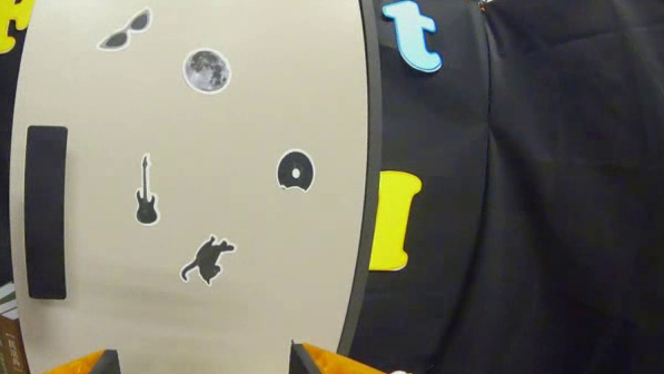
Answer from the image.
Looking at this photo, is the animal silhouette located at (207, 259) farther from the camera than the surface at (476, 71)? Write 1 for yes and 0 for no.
0
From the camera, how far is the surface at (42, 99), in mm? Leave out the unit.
186
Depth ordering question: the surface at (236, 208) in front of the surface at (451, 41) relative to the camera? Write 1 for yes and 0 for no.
1
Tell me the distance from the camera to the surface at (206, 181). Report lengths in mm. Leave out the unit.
275
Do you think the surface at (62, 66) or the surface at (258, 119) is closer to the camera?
surface at (62, 66)
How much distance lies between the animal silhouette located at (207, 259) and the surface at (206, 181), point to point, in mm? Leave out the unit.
74
